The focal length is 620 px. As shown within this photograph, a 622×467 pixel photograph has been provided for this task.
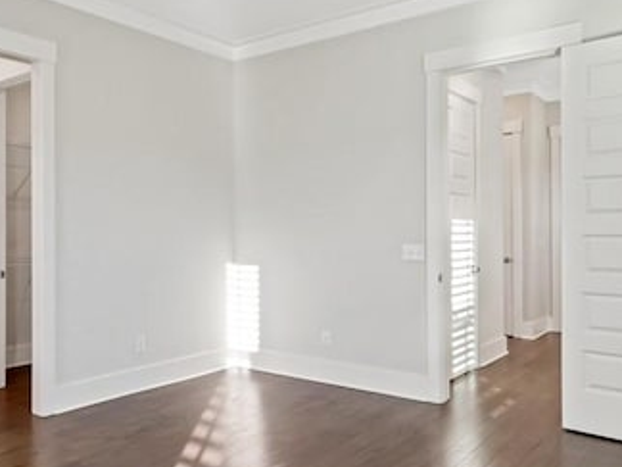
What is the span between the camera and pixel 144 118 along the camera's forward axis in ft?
15.9

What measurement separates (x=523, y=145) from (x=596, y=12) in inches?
159

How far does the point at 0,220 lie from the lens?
476cm

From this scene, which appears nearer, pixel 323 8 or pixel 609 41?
pixel 609 41

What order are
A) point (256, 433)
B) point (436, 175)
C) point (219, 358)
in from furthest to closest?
1. point (219, 358)
2. point (436, 175)
3. point (256, 433)

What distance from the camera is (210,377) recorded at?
520 cm

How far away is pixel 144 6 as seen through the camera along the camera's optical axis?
462 cm

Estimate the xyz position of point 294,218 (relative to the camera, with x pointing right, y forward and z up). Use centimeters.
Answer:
(-16, 536, 13)

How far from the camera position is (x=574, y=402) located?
158 inches

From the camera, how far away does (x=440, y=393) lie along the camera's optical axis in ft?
15.2

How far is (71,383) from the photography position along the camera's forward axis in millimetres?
4174

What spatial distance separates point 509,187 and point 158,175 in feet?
15.7

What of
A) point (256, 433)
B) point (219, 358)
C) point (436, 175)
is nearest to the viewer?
point (256, 433)

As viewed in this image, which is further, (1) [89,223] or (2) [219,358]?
(2) [219,358]

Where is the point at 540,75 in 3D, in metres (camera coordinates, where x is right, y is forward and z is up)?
(2.49, 7.36, 1.73)

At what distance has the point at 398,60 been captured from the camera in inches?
190

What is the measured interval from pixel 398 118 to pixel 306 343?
196 cm

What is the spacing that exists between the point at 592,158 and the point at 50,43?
3516mm

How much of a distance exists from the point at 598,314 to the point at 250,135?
10.3ft

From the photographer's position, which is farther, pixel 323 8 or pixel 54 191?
pixel 323 8

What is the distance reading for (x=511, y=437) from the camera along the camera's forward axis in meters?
3.89

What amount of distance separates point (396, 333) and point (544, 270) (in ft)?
13.1

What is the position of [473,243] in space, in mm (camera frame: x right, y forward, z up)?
(1422, 5819, -96)
